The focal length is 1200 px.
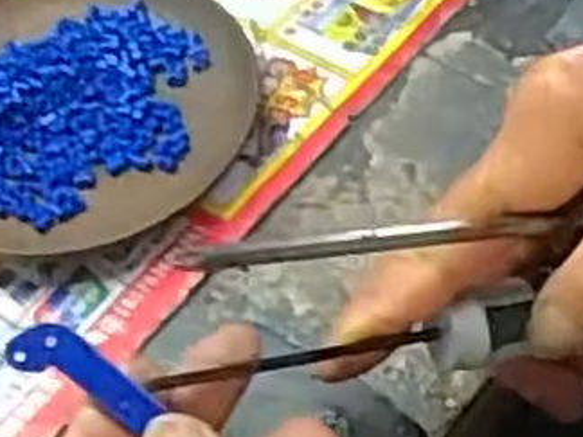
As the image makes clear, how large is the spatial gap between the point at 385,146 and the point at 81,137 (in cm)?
9.3

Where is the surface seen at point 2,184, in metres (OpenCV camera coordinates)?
(-0.086, -0.010, 0.357)

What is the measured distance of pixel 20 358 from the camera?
247mm

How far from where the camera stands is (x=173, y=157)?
0.360 m

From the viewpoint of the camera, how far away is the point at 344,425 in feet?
0.978

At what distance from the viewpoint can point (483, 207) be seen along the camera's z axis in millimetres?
255

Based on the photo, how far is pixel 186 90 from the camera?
377 mm

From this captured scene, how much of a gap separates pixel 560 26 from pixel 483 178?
158 mm

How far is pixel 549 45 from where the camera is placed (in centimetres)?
39.1

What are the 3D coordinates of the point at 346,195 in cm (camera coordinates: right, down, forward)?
(1.6, -0.7, 36.1)

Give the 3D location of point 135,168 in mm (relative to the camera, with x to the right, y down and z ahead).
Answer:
(-47, -15, 360)

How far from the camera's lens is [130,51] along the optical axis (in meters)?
0.388

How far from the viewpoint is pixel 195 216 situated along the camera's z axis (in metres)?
0.351

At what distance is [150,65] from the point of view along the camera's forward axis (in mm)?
385

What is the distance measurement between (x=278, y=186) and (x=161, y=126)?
4.1 centimetres
